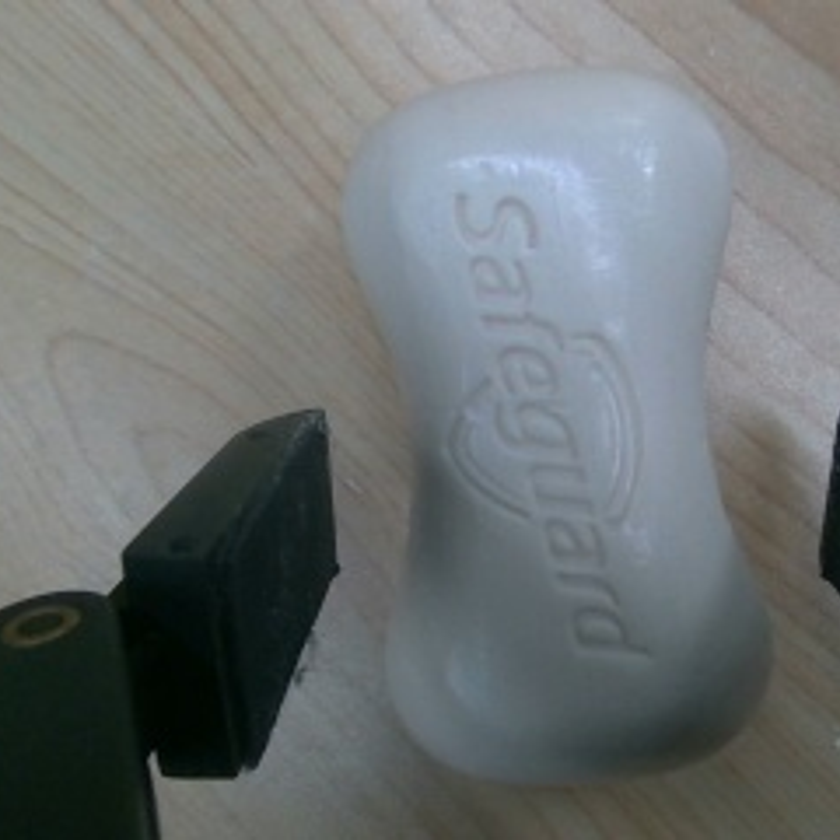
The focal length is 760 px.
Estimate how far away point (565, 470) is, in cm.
8.8
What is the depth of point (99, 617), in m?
0.063
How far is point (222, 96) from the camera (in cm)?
12.1
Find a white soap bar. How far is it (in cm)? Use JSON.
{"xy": [540, 190], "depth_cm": 7.4}
